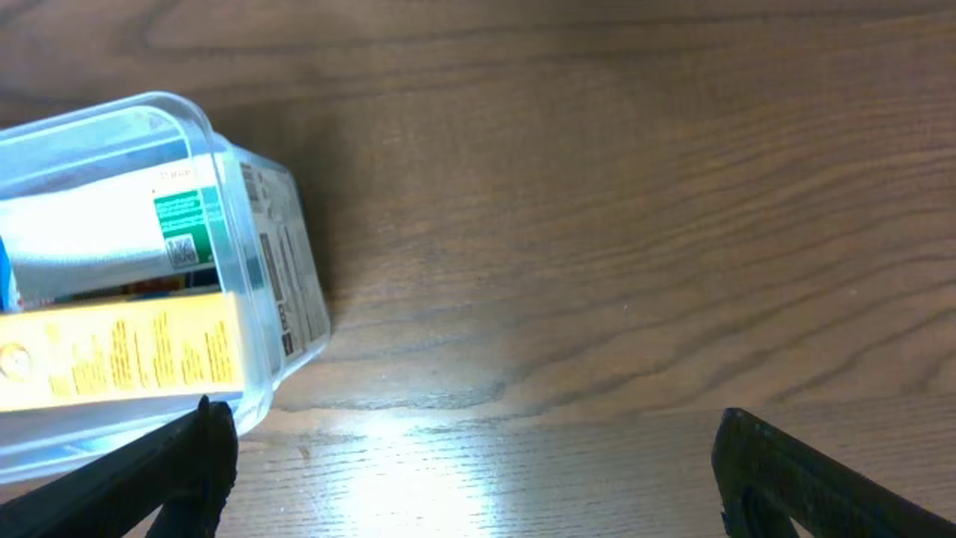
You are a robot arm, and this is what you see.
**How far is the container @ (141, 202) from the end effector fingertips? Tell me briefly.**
17.5 cm from the fingertips.

